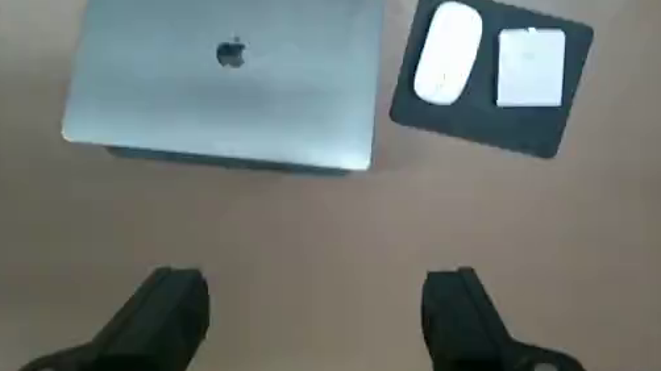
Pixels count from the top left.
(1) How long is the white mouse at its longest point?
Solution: 0.113 meters.
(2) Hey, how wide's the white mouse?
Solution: Probably around 0.058 meters.
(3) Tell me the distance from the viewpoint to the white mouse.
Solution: Estimated at 0.562 meters.
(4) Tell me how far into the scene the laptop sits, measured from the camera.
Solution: I'd say 0.513 meters.
